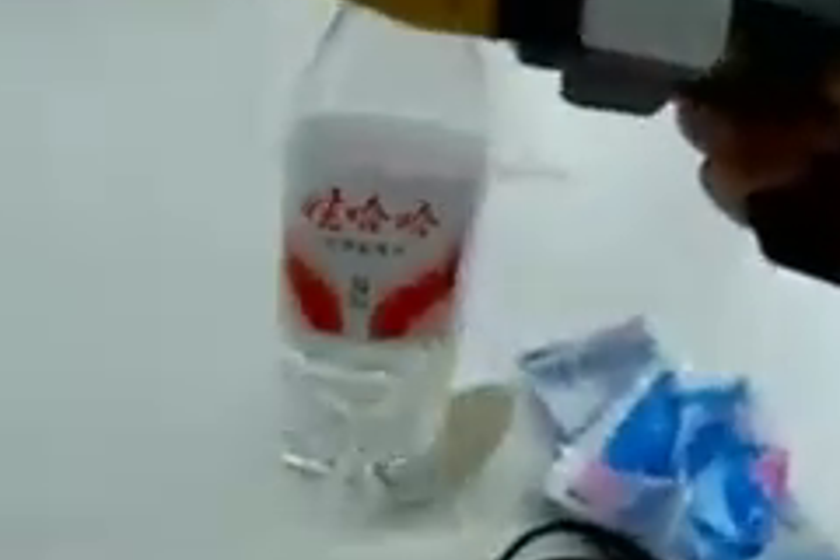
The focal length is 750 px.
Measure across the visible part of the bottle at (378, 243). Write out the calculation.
Real size ≈ 4.7 cm
Opposite edges: (285, 234), (463, 252)
Size in the image = √((463 − 285)² + (252 − 234)²) = 179 px
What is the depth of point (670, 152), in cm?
81.5
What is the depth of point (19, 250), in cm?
42.2
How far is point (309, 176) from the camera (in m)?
0.182
